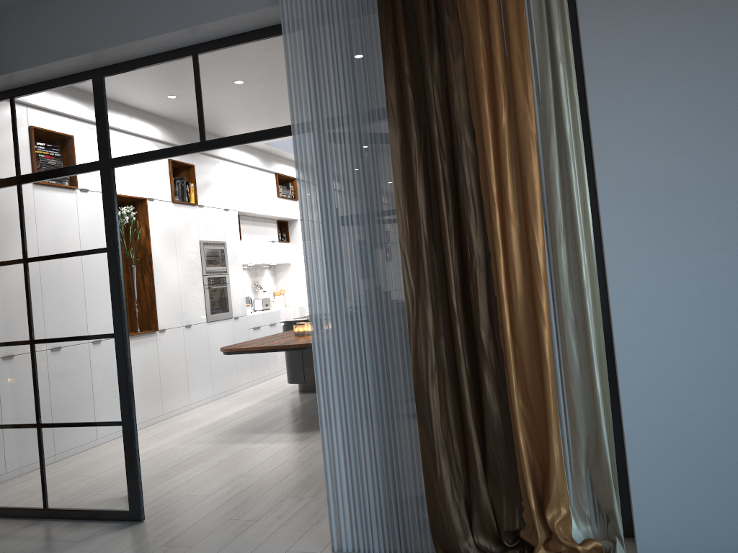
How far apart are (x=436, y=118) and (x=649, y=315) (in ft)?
4.05

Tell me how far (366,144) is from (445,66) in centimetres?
51

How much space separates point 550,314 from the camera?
2.75 m

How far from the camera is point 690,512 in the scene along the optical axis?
2.63m

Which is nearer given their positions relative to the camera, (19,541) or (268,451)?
(19,541)

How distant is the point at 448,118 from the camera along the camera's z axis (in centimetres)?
287

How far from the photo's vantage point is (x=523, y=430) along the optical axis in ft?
8.79

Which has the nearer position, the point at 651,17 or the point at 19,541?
the point at 651,17

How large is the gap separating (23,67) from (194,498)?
9.26ft

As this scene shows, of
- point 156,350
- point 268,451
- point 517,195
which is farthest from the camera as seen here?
point 156,350

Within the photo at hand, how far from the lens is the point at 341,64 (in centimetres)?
306

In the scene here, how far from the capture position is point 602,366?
105 inches

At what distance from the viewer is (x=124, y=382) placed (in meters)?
3.77

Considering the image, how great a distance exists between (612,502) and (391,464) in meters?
0.97

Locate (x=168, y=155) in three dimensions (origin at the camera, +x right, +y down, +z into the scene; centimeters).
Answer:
(-115, -60, 367)

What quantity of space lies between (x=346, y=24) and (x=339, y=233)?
1002mm

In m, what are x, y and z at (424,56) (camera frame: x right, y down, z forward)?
(0.25, -0.90, 2.82)

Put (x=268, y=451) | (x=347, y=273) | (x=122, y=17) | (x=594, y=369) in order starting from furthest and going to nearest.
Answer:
(x=268, y=451), (x=122, y=17), (x=347, y=273), (x=594, y=369)

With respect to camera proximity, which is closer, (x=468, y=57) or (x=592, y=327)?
(x=592, y=327)

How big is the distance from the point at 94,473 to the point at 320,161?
2.39m

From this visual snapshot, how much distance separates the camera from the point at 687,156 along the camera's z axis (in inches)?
103

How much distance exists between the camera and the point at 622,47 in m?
2.71

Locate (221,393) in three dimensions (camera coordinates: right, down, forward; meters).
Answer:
(-1.83, 1.66, 7.92)
